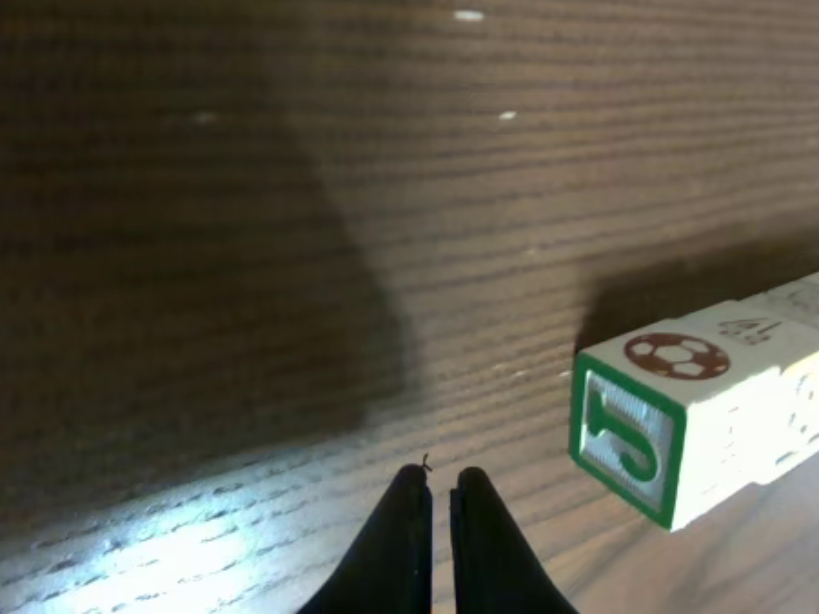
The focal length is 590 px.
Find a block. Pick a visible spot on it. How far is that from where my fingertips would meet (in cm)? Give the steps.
Where the fingertips would meet: pixel (435, 497), depth ≈ 9.5 cm
Block: pixel (718, 393), depth ≈ 11.1 cm
Forward = object depth - fingertip depth = 11.1 - 9.5 = 1.6 cm
Right of the fingertips ≈ 5.3 cm
Down from the fingertips ≈ -1.4 cm
Total distance = sqrt(forward^2 + right^2 + down^2) = sqrt(1.6^2 + 5.3^2 + (-1.4)^2) = 5.7 cm
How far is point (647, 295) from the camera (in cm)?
14.0
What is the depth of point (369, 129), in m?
0.091
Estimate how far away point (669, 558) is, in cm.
18.3
